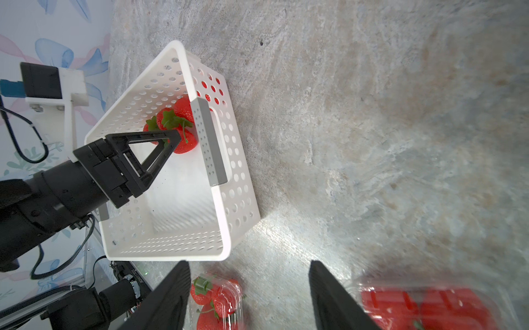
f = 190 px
Query: Relative to my gripper, is the white basket at (x=188, y=219) on the left or the right?
1) left
2) right
Result: 1)
Query: How deep is the white basket at (x=188, y=219) relative to the fingertips, in the gripper's pointing direction?
1) 8.5 centimetres
2) 40.1 centimetres
3) 87.0 centimetres
4) 18.5 centimetres
Result: 4)
